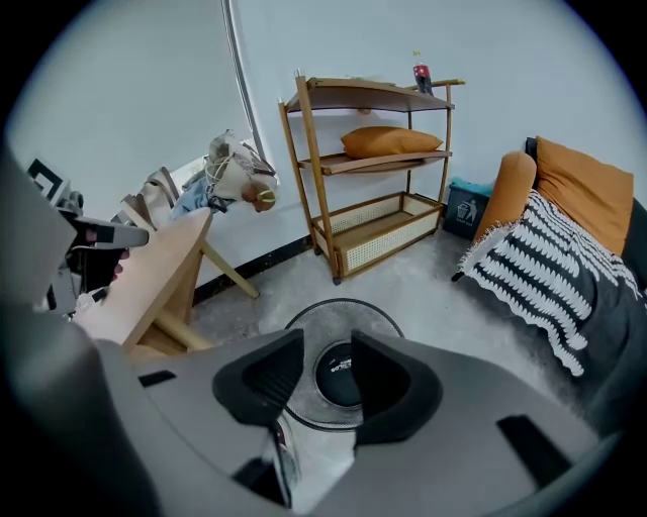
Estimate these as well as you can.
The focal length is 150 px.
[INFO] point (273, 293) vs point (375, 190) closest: Point (273, 293).
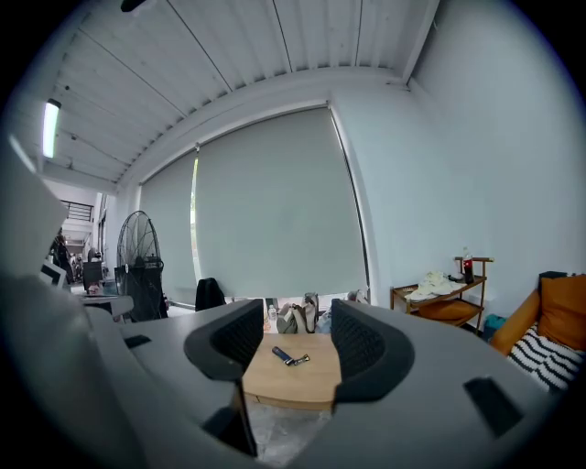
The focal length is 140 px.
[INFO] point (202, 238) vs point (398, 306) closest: Point (398, 306).
